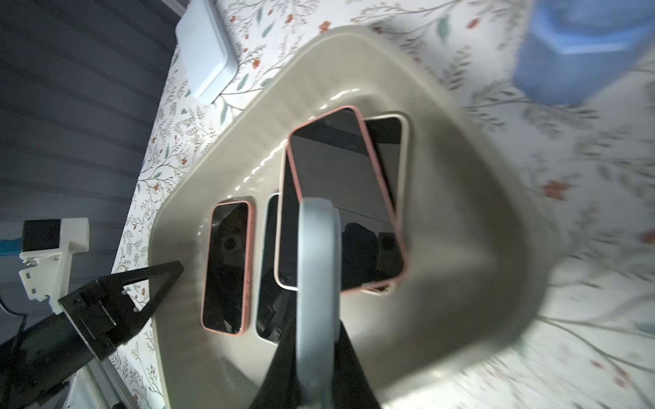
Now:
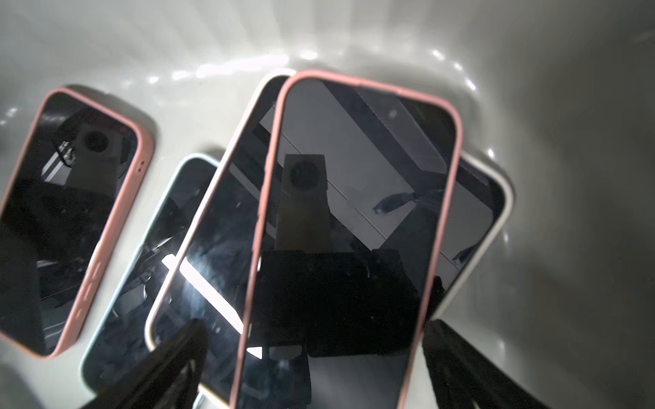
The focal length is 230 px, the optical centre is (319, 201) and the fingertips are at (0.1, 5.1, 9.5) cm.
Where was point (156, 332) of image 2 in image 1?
[280, 277]
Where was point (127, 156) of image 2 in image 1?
[246, 217]
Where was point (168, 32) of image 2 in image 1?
[246, 155]
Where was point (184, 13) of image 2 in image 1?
[247, 142]
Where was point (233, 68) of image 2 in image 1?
[274, 153]
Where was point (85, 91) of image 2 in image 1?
[224, 201]
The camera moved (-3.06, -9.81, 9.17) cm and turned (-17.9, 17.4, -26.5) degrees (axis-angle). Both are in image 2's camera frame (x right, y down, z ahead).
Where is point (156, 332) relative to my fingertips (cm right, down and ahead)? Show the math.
Same point in image 1: (280, 277)
Lens distortion: small
Without the rotation = (280, 277) rotated by (17.9, -17.4, 26.5) degrees = (190, 165)
Disparity in y = 165 - 332 = -167 px
Pixels from centre = 165 - 201 = -36 px
Depth = (focal length * move down - pixels from centre * move ahead) / disparity = (230 * (-9.81) - (-36) * 9.17) / (-167) = (-2256.3 - (-330.12)) / (-167) = -1926.18 / (-167) = 11.5 cm
Right of the camera ≈ -8.2 cm
Down from the camera ≈ 6.1 cm
From the fingertips = (right, down, depth) - fingertips = (-8.2, 6.1, 11.5) - (0.1, 5.1, 9.5) = (-8.3, 1.0, 2.0) cm
Is that point where the fingertips would close? no
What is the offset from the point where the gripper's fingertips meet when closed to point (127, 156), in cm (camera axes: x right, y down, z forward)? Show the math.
Same point in image 1: (246, 217)
Lens distortion: small, but non-square pixels can throw off triangulation
Depth by eye ≈ 13.8 cm
Right of the camera ≈ -11.6 cm
Down from the camera ≈ -2.5 cm
From the fingertips = (right, down, depth) - fingertips = (-11.6, -2.5, 13.8) - (0.1, 5.1, 9.5) = (-11.7, -7.6, 4.3) cm
Is that point where the fingertips would close? no
